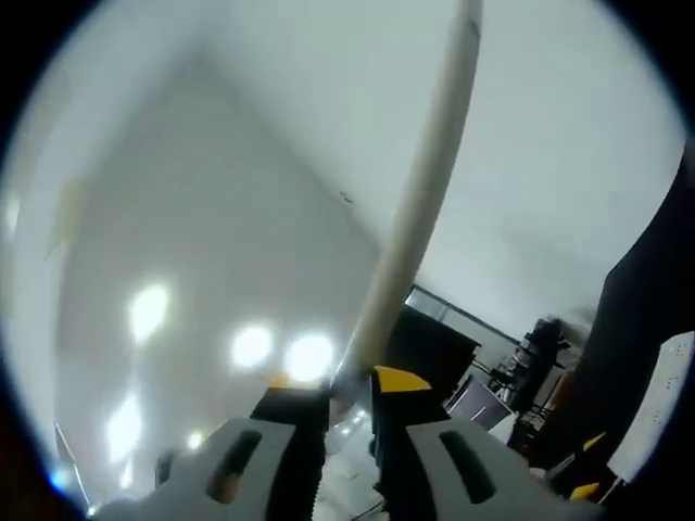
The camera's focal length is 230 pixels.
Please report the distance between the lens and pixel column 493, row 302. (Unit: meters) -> 1.602 m, roughly.
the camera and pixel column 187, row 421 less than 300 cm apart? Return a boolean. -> true
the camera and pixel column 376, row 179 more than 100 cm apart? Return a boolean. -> true
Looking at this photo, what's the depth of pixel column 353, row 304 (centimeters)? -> The depth is 251.0 cm.
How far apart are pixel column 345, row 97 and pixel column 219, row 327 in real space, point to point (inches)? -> Around 72.5 in.
